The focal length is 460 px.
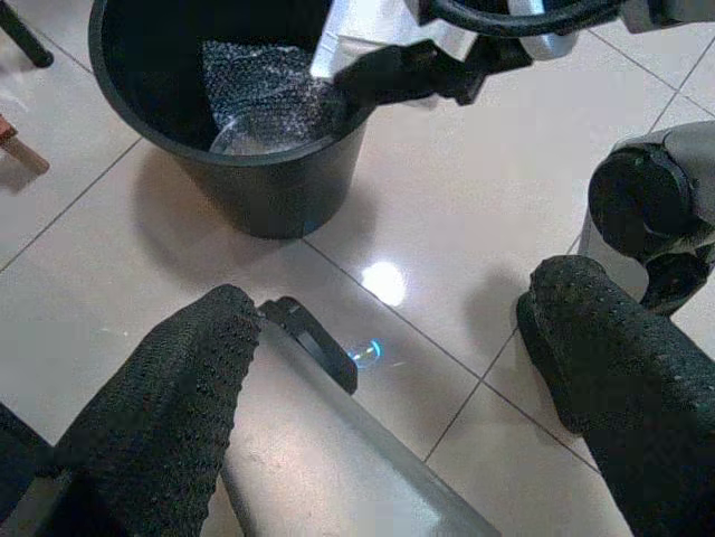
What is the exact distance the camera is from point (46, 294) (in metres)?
0.547

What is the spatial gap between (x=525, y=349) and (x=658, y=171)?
0.324 metres

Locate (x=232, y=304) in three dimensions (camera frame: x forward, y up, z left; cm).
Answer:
(9.0, -0.7, 2.6)

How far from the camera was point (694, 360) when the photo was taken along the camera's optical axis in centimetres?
6.3

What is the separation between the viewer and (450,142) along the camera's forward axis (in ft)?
2.108

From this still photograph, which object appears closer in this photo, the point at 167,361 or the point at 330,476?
the point at 167,361

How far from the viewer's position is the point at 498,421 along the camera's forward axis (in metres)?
0.556

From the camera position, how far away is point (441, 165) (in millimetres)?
633

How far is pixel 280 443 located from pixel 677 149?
0.308 metres

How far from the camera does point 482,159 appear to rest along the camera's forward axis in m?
0.642

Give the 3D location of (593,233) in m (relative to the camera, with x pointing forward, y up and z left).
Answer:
(0.386, 0.032, -0.192)

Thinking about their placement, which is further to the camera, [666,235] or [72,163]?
[72,163]

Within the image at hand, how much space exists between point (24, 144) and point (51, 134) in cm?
5.0

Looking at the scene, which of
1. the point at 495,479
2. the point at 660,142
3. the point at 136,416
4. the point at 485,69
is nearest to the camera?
the point at 136,416

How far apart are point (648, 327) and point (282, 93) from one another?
50.8 cm

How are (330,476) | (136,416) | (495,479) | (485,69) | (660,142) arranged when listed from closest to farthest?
(136,416), (330,476), (485,69), (660,142), (495,479)

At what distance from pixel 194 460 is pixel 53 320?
58.7cm

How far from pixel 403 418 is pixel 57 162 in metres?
0.548

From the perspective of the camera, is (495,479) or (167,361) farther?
(495,479)

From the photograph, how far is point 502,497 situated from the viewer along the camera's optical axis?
535 millimetres

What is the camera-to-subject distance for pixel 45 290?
54.8cm

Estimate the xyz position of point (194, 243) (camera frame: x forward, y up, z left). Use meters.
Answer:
(0.573, 0.035, 0.216)

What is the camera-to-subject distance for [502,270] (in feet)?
1.987
